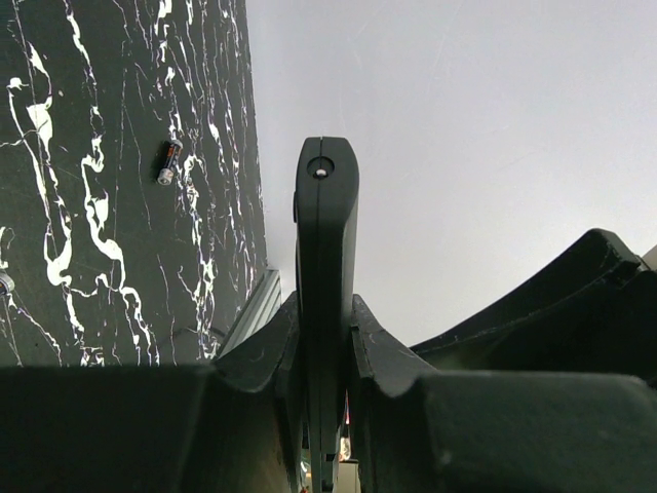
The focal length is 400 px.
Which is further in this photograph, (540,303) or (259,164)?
(259,164)

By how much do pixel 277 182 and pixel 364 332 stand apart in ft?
2.02

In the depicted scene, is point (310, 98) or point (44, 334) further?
point (310, 98)

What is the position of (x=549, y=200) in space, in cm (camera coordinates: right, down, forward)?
(37.5, -8.4, 67.8)

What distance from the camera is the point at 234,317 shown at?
20.08 inches

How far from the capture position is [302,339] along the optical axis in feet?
0.33

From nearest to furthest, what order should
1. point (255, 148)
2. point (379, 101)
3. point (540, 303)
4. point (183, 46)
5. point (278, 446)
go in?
point (278, 446), point (540, 303), point (183, 46), point (255, 148), point (379, 101)

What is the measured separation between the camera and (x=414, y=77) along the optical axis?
2.062 feet

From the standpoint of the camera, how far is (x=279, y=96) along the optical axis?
64.7 cm

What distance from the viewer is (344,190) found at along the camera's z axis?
8.4 cm

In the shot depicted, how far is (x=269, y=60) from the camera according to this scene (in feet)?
2.04

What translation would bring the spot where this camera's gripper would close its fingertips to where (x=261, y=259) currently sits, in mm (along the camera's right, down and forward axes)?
(-109, -5, 494)

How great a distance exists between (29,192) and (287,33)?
1.734 ft

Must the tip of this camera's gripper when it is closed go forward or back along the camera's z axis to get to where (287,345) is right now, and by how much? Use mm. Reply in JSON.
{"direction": "back", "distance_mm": 55}

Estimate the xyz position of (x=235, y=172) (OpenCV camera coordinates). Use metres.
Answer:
(-0.121, -0.100, 0.510)

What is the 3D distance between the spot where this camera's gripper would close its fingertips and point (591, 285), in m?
0.10

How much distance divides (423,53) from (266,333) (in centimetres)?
62.9

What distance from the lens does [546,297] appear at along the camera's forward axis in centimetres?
16.6

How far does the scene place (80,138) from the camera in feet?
0.75

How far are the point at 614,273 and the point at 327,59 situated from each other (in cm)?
57.7

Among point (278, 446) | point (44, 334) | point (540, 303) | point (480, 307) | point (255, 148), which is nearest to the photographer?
point (278, 446)

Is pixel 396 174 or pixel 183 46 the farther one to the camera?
pixel 396 174

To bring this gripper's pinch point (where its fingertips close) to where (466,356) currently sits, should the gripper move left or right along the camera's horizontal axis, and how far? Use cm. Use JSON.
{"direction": "right", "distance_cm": 6.2}

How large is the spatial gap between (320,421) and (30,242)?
0.571 feet

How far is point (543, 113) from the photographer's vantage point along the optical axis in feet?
2.07

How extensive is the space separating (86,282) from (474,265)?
0.64 m

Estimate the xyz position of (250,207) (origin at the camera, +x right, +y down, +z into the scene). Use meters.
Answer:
(-0.115, -0.061, 0.581)
